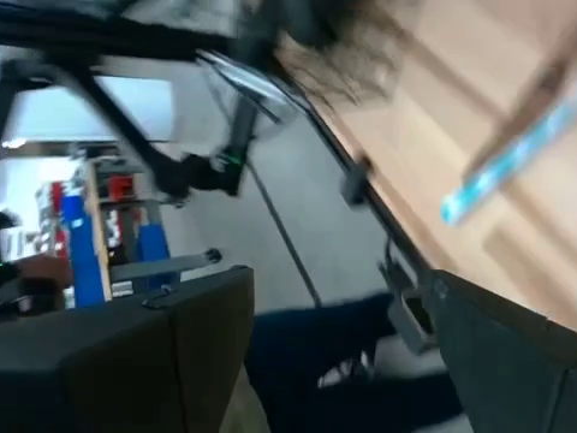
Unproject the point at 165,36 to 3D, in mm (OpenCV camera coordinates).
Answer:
(-156, -228, 502)

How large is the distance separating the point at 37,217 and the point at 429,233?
15.538 feet

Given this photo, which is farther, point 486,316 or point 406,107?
point 406,107

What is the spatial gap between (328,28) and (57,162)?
4.534 metres

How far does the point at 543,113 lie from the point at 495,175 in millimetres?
51

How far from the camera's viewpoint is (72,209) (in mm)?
2969

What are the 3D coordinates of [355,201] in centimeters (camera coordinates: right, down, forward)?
(7.6, -1.7, 43.9)

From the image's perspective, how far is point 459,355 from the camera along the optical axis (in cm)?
8.5

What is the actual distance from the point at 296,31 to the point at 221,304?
0.396 metres

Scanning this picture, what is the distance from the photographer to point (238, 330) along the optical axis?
0.088 meters

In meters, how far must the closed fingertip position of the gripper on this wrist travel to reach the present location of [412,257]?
0.278

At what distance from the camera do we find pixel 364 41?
1.316 feet

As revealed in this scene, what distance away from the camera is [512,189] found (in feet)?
0.900

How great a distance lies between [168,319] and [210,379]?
16 mm

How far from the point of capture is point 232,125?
28.43 inches

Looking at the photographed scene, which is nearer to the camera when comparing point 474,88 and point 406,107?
point 474,88

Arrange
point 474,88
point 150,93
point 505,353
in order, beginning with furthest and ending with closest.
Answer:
point 150,93 → point 474,88 → point 505,353

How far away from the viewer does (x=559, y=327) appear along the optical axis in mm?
68

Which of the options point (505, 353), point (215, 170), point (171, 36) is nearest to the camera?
point (505, 353)

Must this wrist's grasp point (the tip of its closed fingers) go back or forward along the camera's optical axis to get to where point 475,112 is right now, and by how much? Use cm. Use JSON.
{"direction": "forward", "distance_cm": 18.8}

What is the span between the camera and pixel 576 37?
230mm

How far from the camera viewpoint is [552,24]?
0.242m

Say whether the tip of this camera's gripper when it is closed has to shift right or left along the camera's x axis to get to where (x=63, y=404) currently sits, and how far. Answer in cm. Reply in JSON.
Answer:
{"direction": "left", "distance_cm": 3.6}

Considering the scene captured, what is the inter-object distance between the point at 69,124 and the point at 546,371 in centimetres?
441.2

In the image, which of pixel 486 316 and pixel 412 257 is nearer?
pixel 486 316

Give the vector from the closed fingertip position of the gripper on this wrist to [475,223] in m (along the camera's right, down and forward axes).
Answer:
(0.134, -0.014, 0.195)

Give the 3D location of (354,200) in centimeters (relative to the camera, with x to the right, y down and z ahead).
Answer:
(7.4, -1.8, 43.9)
